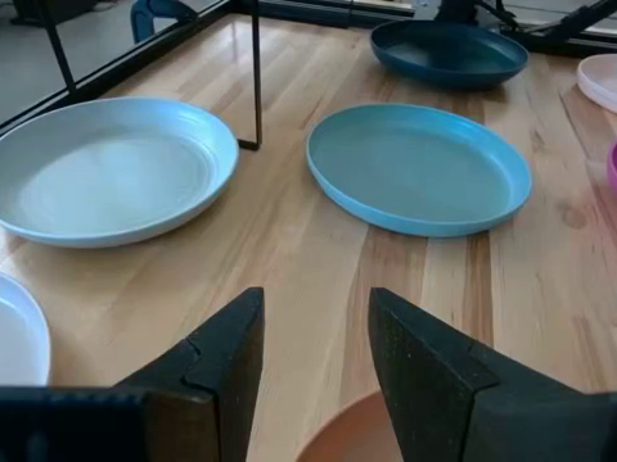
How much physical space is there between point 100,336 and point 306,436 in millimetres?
127

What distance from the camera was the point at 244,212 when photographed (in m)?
0.317

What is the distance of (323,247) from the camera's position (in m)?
0.296

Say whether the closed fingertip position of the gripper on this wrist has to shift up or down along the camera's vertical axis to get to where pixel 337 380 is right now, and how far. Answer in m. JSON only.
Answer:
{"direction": "down", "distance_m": 0.060}

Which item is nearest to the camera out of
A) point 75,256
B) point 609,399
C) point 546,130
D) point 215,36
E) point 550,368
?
point 609,399

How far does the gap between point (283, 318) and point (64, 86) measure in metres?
0.347

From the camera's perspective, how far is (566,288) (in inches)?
11.19

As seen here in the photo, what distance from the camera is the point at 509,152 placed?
1.247 feet

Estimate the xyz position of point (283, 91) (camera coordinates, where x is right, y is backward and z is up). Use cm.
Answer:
(-3.0, -48.0, 16.0)

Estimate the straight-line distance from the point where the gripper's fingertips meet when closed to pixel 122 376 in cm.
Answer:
15.5

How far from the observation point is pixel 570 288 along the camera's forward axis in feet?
0.934

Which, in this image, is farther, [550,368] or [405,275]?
[405,275]

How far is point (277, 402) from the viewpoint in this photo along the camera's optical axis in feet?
0.689

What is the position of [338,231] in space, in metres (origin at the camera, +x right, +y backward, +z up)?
(0.021, -0.309, -0.001)

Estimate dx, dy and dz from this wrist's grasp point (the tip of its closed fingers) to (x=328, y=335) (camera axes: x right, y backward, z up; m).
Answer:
(0.008, -0.132, -0.041)

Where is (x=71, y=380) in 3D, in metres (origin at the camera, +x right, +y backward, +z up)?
(-0.124, -0.208, -0.078)

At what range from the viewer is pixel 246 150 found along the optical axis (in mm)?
383

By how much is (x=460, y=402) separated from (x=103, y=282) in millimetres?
246

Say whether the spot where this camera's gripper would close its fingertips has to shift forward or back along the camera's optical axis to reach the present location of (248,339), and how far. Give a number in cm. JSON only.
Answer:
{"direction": "back", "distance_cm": 3.2}

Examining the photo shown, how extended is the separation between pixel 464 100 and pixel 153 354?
0.438 meters

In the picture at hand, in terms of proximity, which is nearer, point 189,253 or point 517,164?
point 189,253

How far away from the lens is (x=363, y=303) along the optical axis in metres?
0.261

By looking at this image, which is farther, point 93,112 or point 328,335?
point 93,112

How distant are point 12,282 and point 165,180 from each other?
142mm

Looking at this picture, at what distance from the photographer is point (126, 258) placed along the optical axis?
0.273 meters

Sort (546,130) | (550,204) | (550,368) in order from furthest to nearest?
(546,130)
(550,204)
(550,368)

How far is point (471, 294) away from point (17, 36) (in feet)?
11.931
